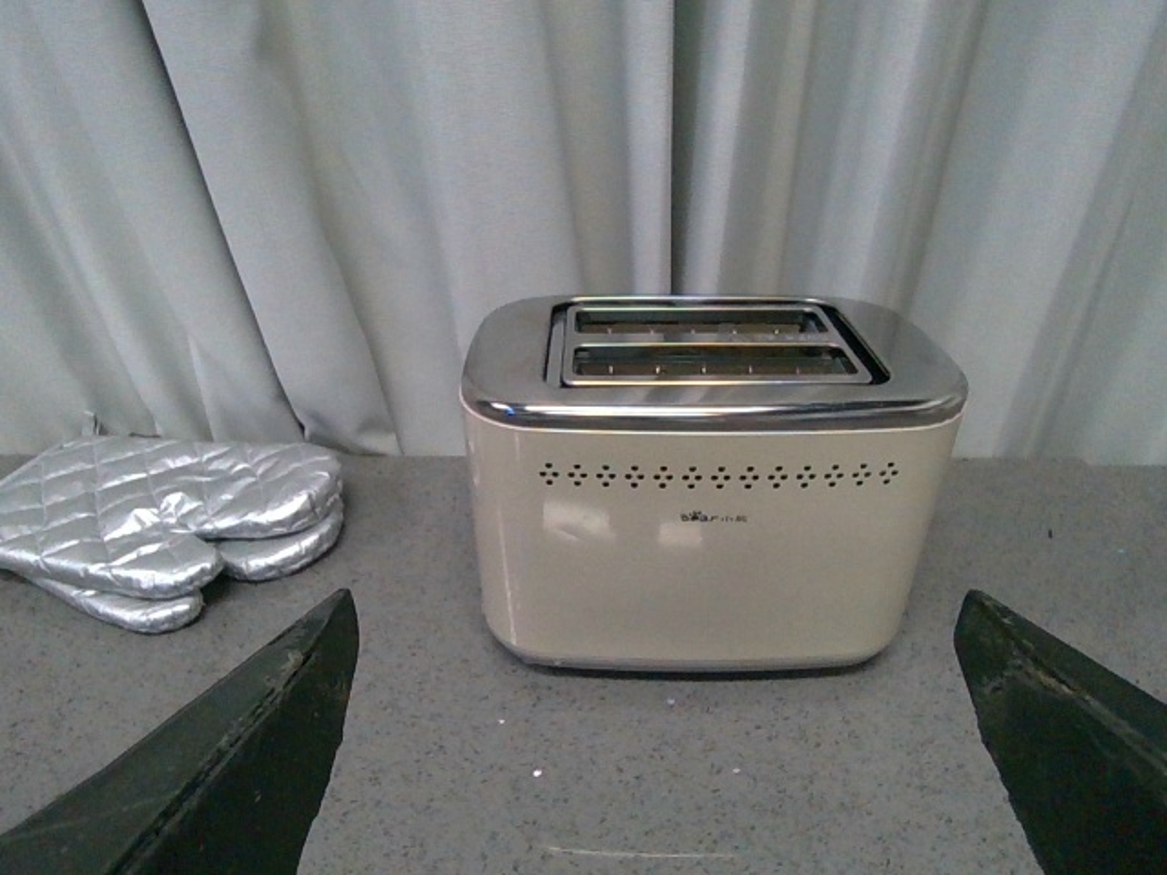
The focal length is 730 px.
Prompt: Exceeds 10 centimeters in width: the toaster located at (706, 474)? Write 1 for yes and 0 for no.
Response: 1

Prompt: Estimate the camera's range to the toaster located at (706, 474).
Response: Its depth is about 33 centimeters.

